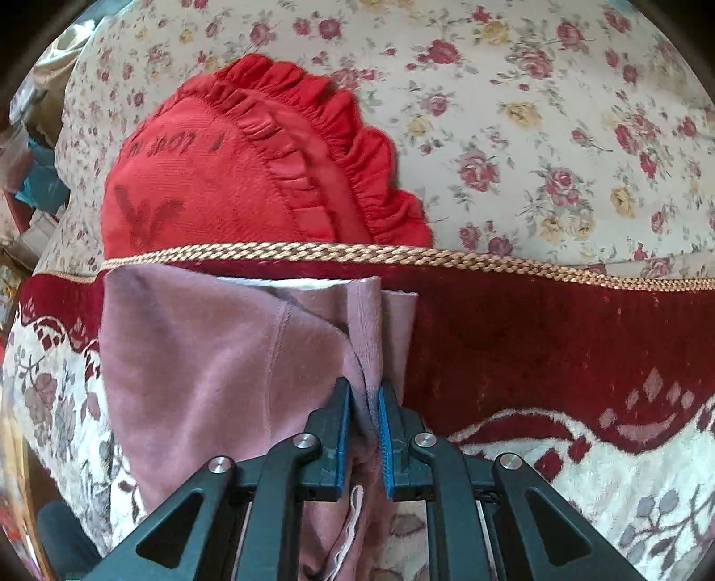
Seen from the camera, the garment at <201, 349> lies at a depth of 12 centimeters.
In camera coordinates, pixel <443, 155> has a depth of 16 centimeters.
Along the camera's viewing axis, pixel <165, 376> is 12 centimeters out.
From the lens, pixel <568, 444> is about 15 centimeters away.
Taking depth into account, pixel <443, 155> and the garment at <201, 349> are 19 centimeters apart.
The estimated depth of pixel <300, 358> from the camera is 12 centimeters.
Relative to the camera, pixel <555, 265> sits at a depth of 15 centimeters.
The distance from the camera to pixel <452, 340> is 16 centimeters.
